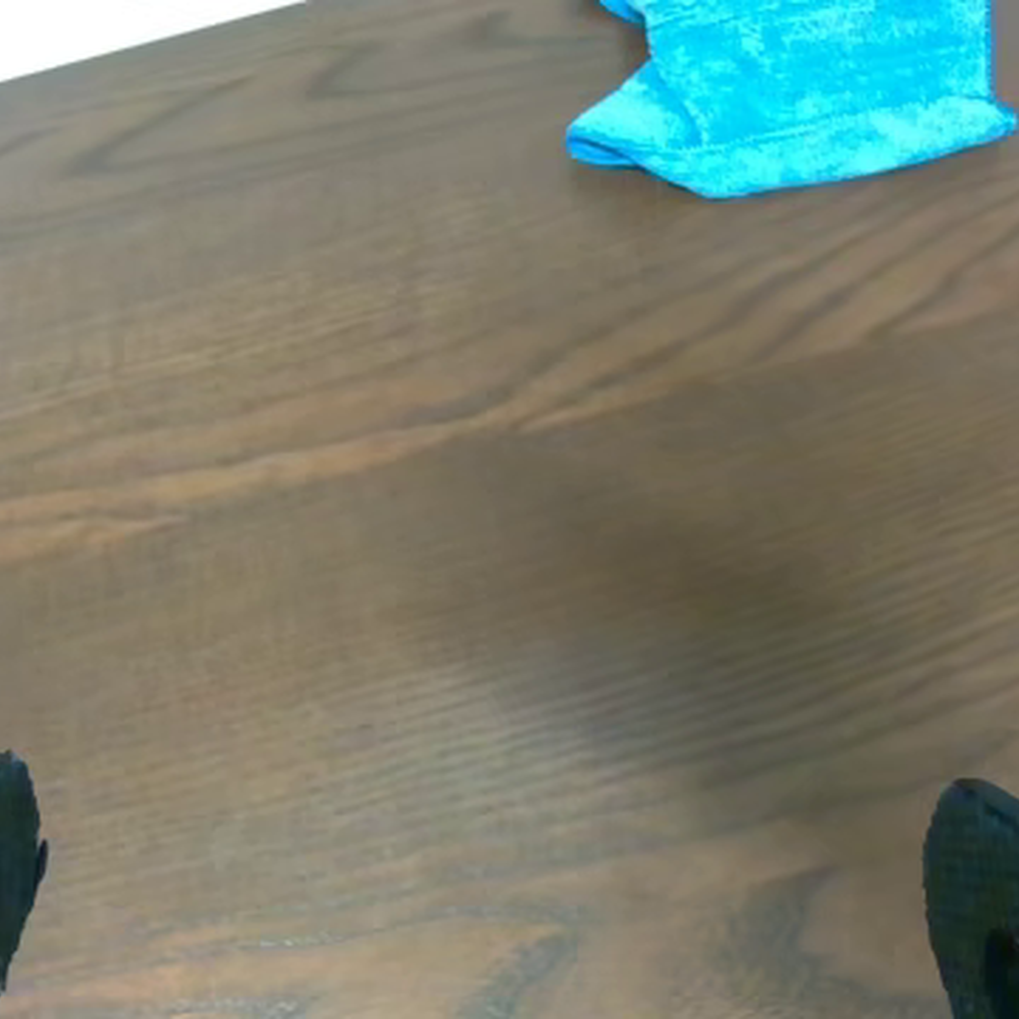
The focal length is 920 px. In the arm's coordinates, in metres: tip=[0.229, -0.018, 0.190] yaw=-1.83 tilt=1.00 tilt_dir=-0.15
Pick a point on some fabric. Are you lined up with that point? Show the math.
Fabric: at (791, 94)
Spot straight below the gripper: (597, 994)
Error right in the picture ≈ 0.112 m
Error up in the picture ≈ 0.362 m
Picture right, in the arm's axes = (cos(yaw), sin(yaw)) = (cos(-1.83), sin(-1.83)) = (-0.256, -0.967)
Picture up, in the arm's axes = (-sin(yaw), cos(yaw)) = (0.967, -0.256)
Move = error right × picture right + error up × picture up = 0.112 × (-0.256, -0.967) + 0.362 × (0.967, -0.256) = (0.321, -0.201) m
New position = tip + move = (0.229, -0.018) + (0.321, -0.201) = (0.550, -0.219) m
Length of the move = √(0.321² + (-0.201)²) = 0.379 m
Lined up (within 0.02 m)? 0.379 ≥ 0.02, so no
